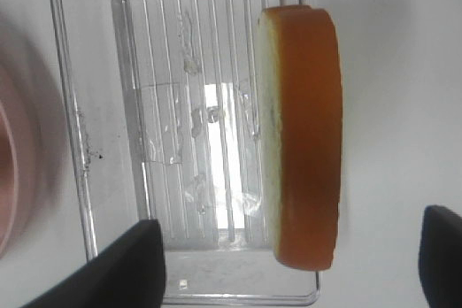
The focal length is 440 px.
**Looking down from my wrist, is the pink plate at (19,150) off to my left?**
Yes.

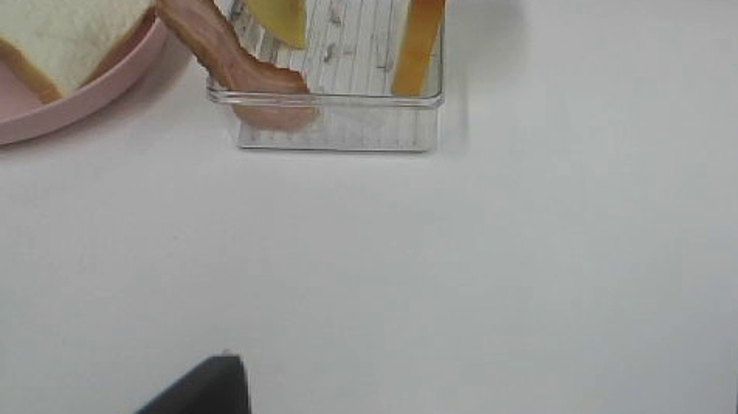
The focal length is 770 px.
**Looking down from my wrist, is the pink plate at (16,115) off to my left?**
Yes.

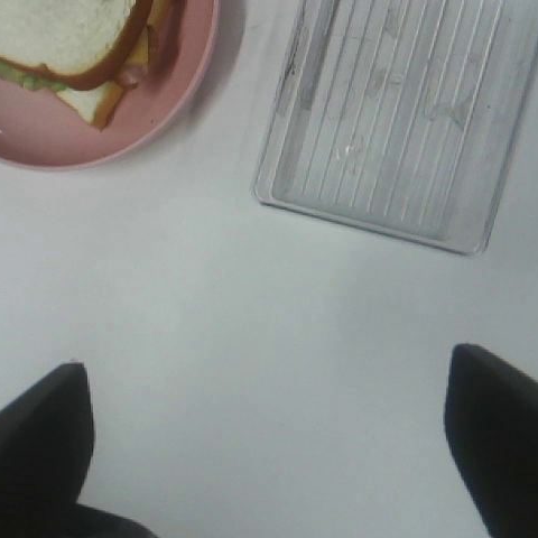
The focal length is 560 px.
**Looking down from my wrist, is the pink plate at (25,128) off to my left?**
Yes.

